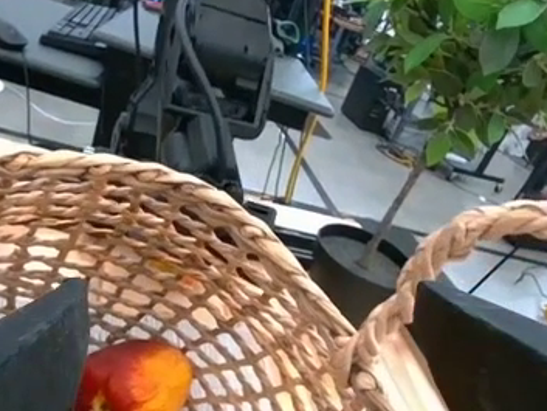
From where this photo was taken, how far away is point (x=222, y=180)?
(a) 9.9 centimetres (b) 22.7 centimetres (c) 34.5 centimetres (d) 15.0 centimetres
c
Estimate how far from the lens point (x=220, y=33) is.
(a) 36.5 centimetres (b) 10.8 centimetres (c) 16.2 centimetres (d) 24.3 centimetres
a
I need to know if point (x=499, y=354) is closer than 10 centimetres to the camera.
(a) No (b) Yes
b
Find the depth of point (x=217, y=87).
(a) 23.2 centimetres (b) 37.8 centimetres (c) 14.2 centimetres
b
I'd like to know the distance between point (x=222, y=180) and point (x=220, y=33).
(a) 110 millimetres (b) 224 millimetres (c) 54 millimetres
a
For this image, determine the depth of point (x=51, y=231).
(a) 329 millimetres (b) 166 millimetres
a
